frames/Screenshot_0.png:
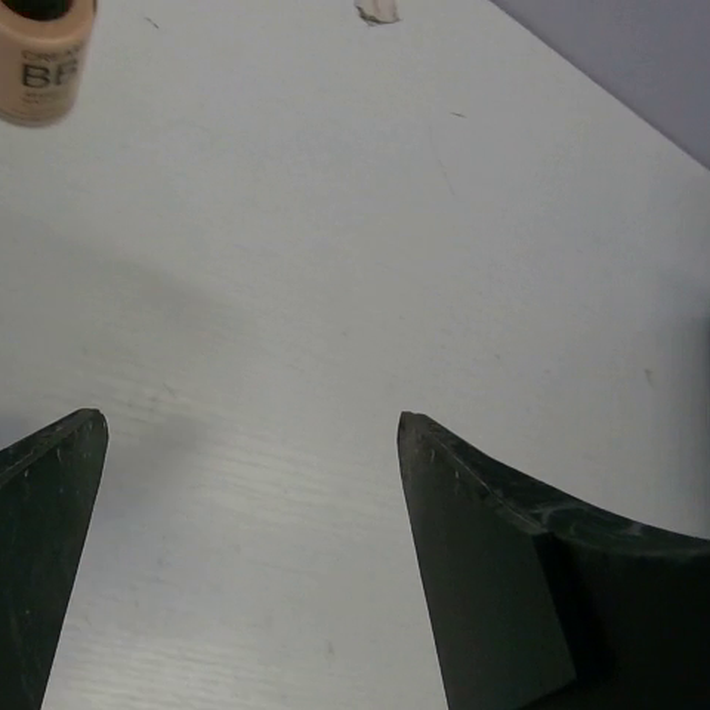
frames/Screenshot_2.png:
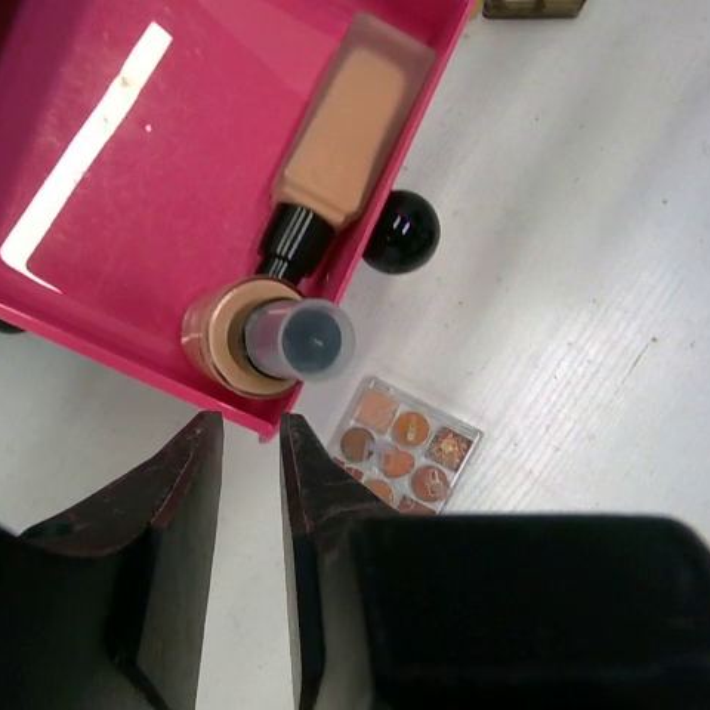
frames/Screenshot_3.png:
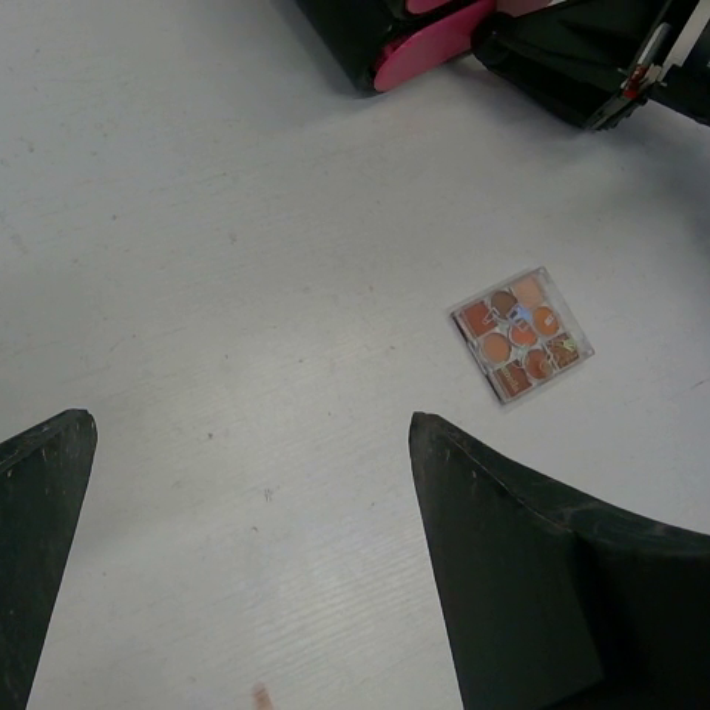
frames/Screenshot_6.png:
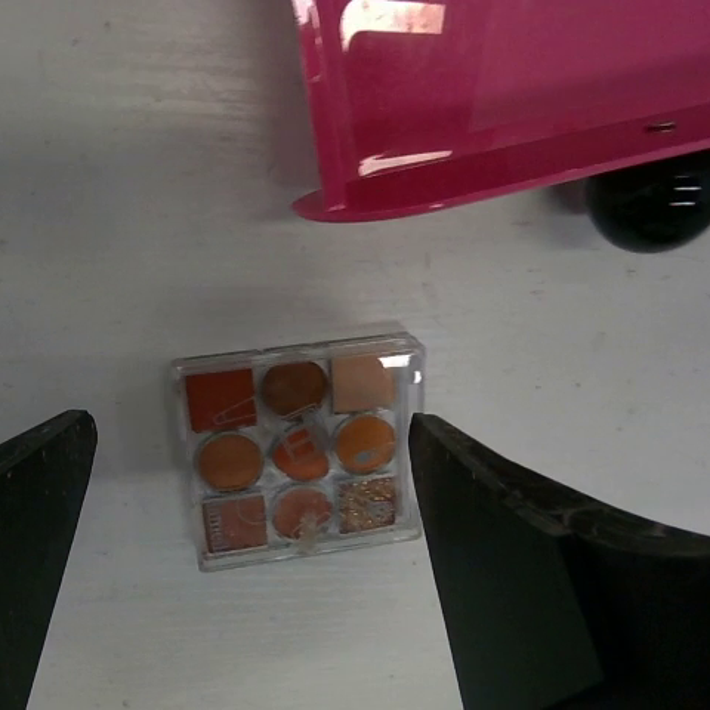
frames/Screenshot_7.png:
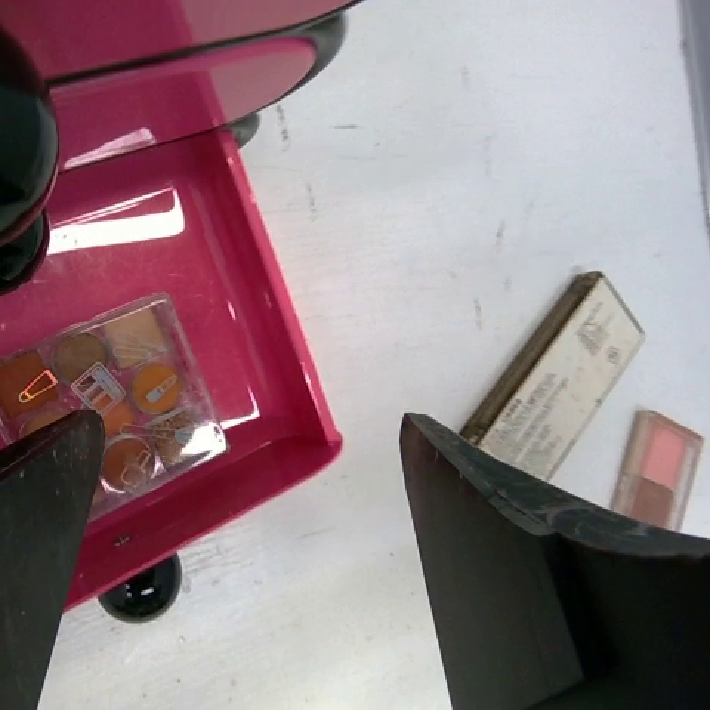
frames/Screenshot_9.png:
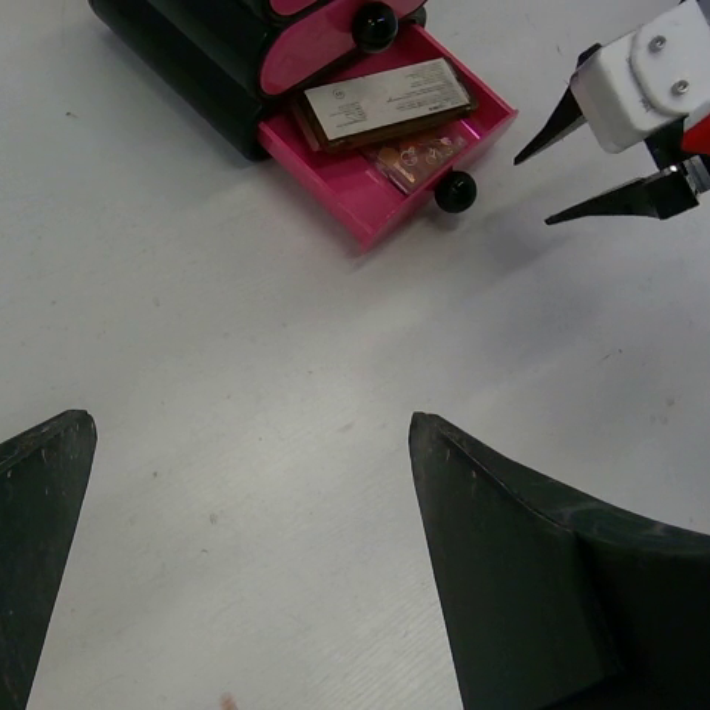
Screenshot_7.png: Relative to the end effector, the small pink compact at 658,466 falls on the right.
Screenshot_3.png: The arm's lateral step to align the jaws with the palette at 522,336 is six inches to the right.
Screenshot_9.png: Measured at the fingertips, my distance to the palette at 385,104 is fourteen inches.
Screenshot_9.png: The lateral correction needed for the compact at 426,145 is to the right.
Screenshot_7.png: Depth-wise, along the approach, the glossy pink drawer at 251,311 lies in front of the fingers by three inches.
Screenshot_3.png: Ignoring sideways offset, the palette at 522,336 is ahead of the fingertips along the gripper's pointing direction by six inches.
